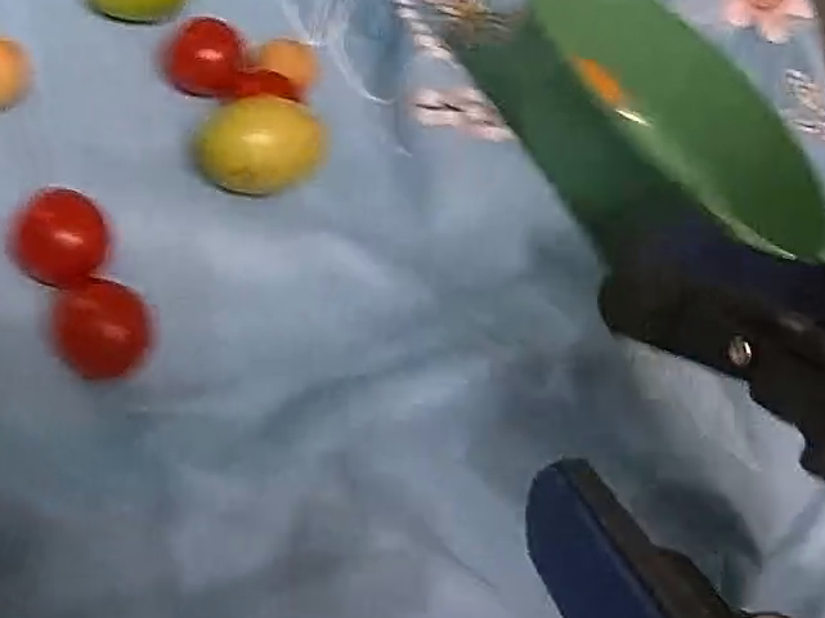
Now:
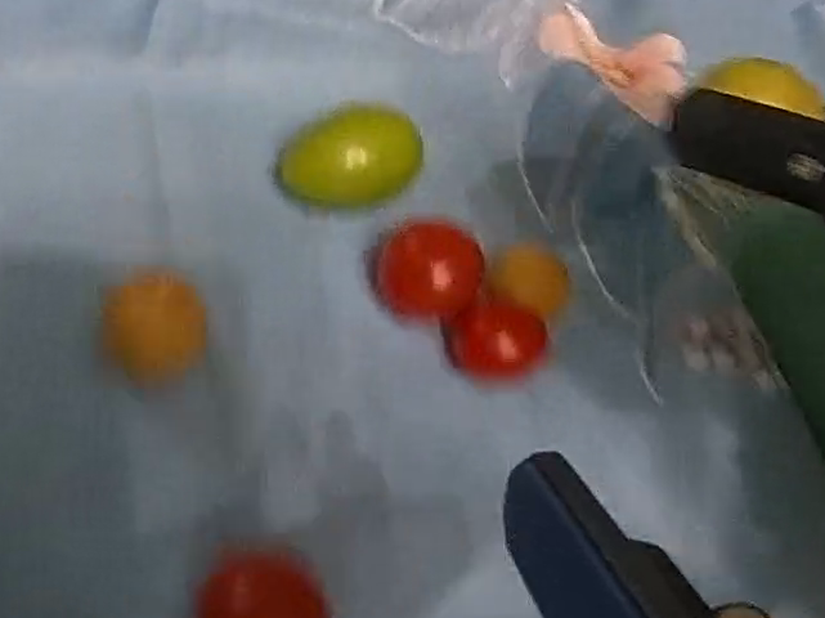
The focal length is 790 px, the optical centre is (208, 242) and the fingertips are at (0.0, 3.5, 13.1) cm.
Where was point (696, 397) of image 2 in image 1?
[429, 143]
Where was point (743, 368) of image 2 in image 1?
[471, 124]
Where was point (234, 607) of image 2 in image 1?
[39, 214]
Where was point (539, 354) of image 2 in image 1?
[292, 108]
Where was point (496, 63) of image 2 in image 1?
out of view
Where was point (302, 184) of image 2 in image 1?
out of view
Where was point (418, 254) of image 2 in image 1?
[192, 41]
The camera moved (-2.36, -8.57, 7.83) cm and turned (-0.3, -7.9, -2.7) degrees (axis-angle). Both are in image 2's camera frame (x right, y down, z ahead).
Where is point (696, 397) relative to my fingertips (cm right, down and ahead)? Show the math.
Same point in image 1: (429, 143)
Lens distortion: too large to triangulate
Depth ≈ 21.6 cm
Right of the camera ≈ 15.8 cm
Down from the camera ≈ 5.0 cm
Offset = (right, down, depth) - fingertips = (15.8, 5.0, 21.6) - (0.0, 3.5, 13.1) = (15.8, 1.5, 8.5) cm
Would the fingertips close on that exact spot? no
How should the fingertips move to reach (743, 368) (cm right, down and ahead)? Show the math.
Same point in image 1: (471, 124)
Lens distortion: too large to triangulate
Depth ≈ 21.3 cm
Right of the camera ≈ 17.5 cm
Down from the camera ≈ 4.1 cm
Offset = (right, down, depth) - fingertips = (17.5, 4.1, 21.3) - (0.0, 3.5, 13.1) = (17.5, 0.6, 8.2) cm
Would the fingertips close on that exact spot? no
